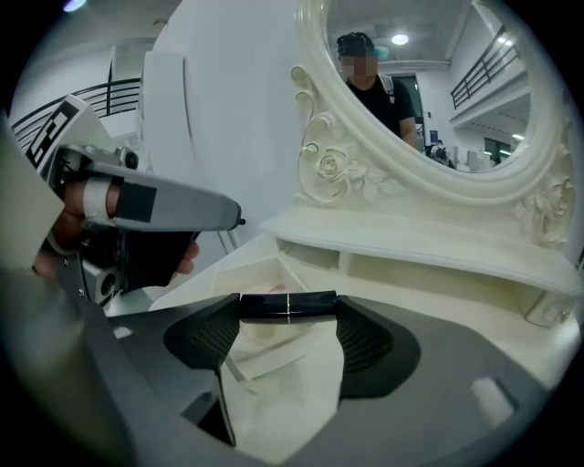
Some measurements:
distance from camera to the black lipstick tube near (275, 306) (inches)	3.3
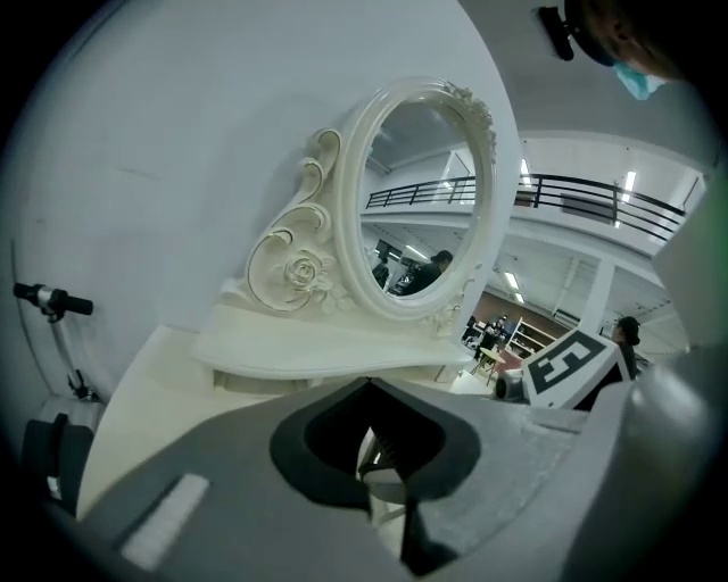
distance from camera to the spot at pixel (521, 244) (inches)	88.1
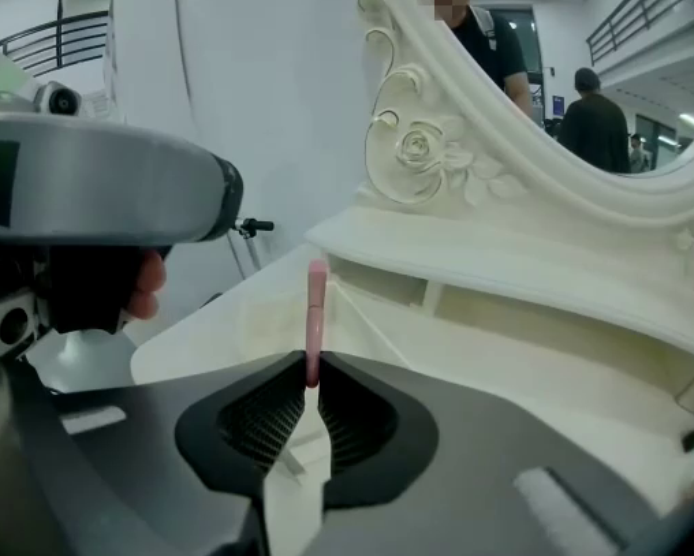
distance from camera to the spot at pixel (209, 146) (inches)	21.0
